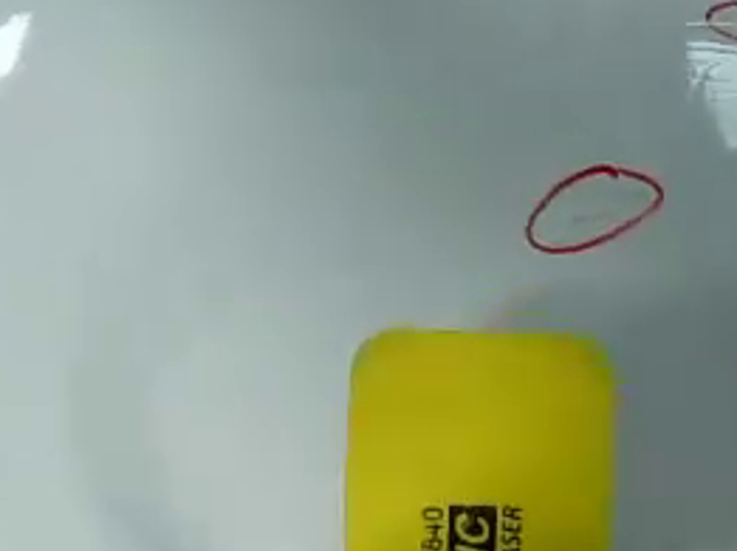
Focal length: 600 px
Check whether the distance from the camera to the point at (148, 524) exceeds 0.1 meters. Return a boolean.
True
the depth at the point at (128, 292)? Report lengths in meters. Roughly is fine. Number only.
0.21
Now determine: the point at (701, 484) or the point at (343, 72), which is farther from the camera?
point at (343, 72)
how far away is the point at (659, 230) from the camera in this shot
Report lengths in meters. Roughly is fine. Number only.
0.17
